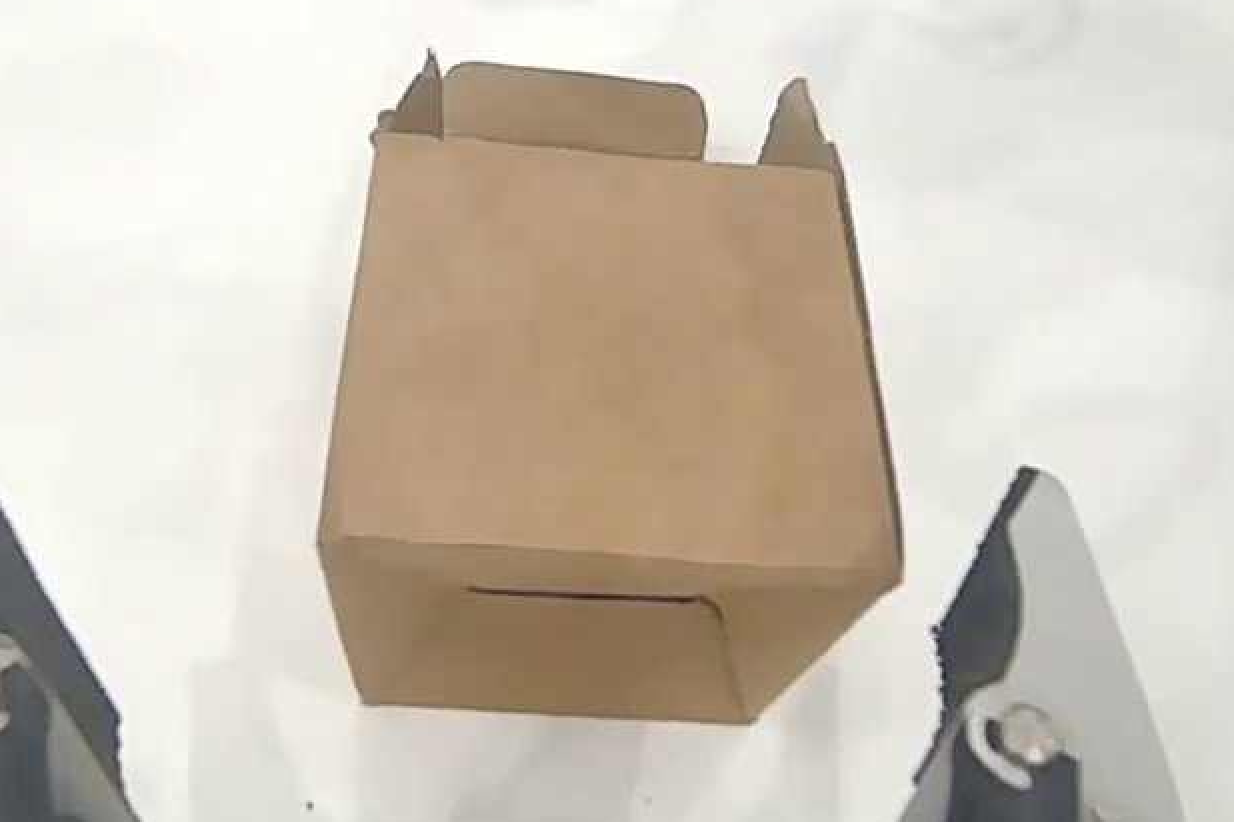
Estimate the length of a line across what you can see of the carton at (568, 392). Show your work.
Real size ≈ 7.9 cm
Edges: (341, 379), (882, 410)
Size in the image = √((882 − 341)² + (410 − 379)²) = 542 px
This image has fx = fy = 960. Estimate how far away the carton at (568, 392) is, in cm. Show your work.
Depth = focal length × real size ÷ size in the image = 960 × 7.9 ÷ 542 = 14.0 cm
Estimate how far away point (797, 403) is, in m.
0.139
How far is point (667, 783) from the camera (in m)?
0.188
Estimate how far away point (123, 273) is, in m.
0.249
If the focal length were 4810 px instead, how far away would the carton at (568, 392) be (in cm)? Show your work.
Depth = focal length × real size ÷ size in the image = 4810 × 7.9 ÷ 542 = 70.1 cm
